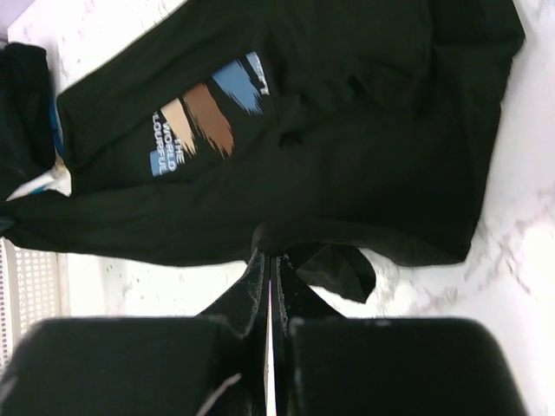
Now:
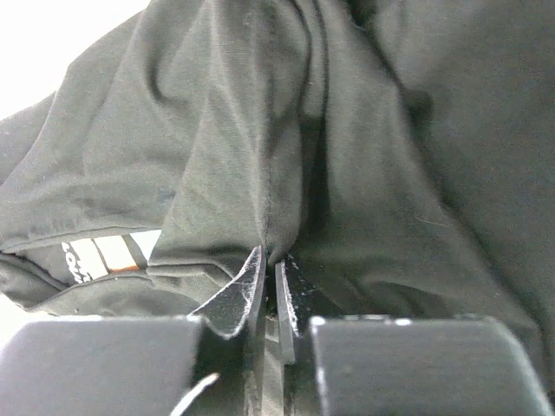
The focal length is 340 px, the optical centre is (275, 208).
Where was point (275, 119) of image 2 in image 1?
out of view
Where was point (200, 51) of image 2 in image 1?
out of view
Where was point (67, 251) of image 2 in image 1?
[155, 122]
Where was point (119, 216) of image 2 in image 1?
[209, 61]
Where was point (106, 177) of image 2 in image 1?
[208, 33]
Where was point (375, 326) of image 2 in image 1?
on the gripper
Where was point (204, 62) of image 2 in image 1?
out of view
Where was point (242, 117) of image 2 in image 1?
out of view
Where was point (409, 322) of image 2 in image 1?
on the gripper
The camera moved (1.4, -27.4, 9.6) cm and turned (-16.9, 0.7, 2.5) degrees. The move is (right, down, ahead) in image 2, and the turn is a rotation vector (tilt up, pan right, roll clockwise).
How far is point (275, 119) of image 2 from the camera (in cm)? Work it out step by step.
Match in image 1: out of view, so can't triangulate
Estimated depth ≈ 12.3 cm
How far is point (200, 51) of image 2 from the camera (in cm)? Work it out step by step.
Match in image 1: out of view, so can't triangulate
Estimated depth ≈ 13.9 cm
